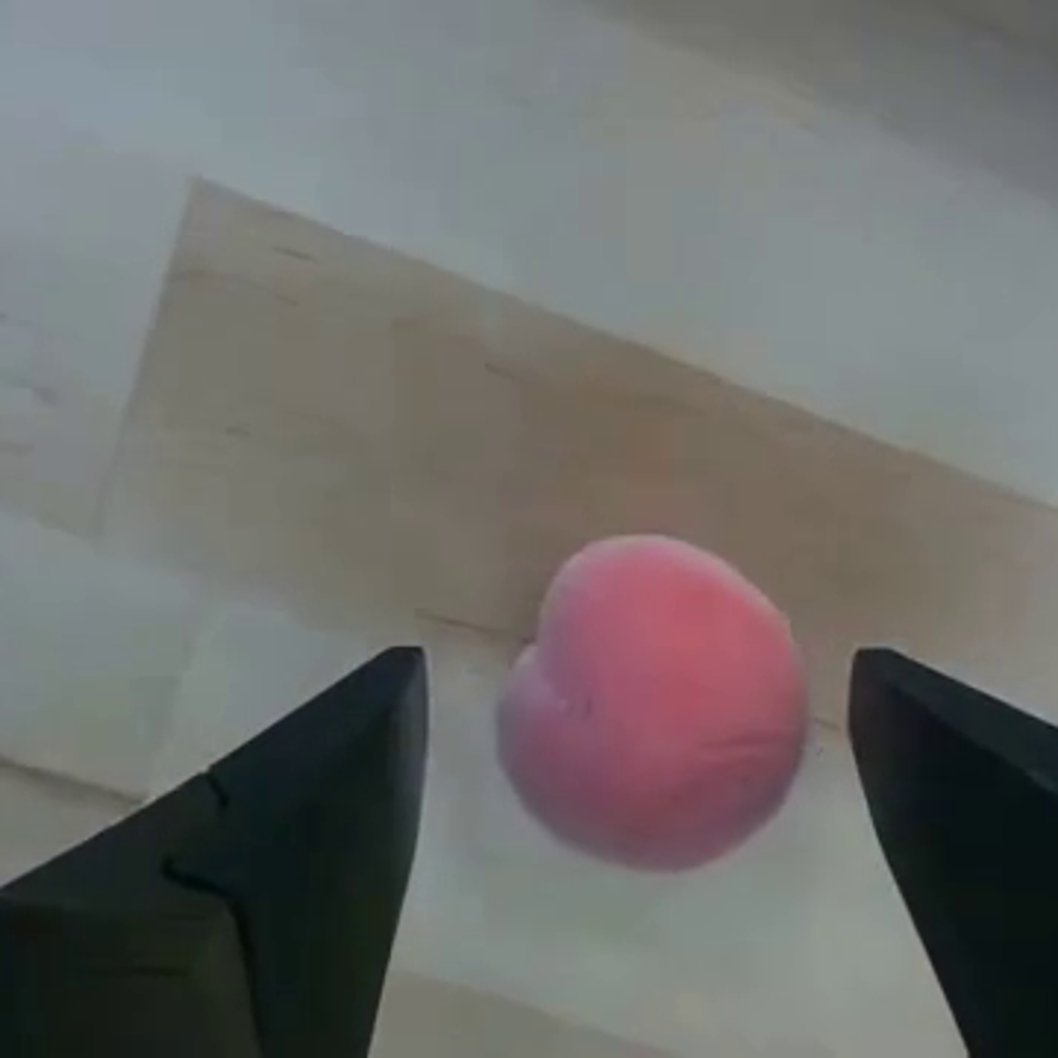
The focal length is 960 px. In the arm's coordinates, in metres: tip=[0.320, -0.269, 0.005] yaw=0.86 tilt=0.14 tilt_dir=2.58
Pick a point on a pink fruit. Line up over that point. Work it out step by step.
Pink fruit: pixel (653, 703)
Going straight down, the gripper lands at: (667, 693)
Error right in the picture ≈ -0.002 m
Error up in the picture ≈ 0.002 m
Picture right, in the arm's axes = (cos(yaw), sin(yaw)) = (cos(0.86), sin(0.86)) = (0.652, 0.758)
Picture up, in the arm's axes = (-sin(yaw), cos(yaw)) = (-0.758, 0.652)
Move = error right × picture right + error up × picture up = -0.002 × (0.652, 0.758) + 0.002 × (-0.758, 0.652) = (-0.003, 0.000) m
Target = tip + move = (0.320, -0.269) + (-0.003, 0.000) = (0.317, -0.269) m
Distance to move = √((-0.003)² + 0.000²) = 0.003 m
Lined up already (within 0.02 m)? 0.003 < 0.02, so yes
